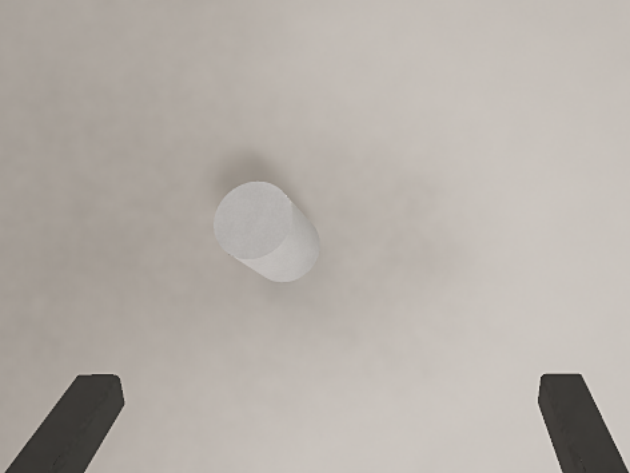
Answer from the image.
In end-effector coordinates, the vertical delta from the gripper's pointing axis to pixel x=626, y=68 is 1.8 inches up.
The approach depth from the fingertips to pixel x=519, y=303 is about 2.8 inches.
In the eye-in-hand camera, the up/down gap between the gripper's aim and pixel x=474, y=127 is 1.1 inches up.
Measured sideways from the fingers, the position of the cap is 1.0 inches left.
